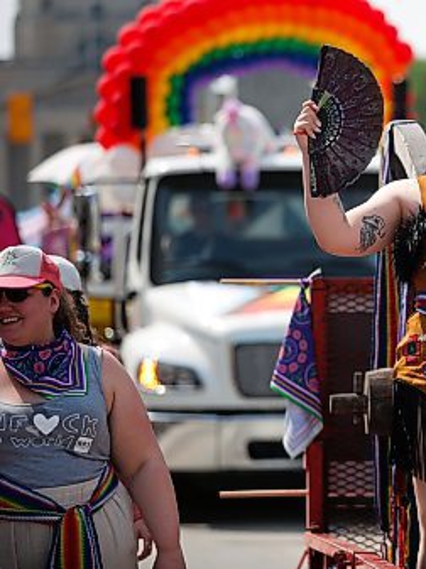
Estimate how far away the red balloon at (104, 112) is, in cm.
1570.3
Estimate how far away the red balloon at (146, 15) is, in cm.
1665.6
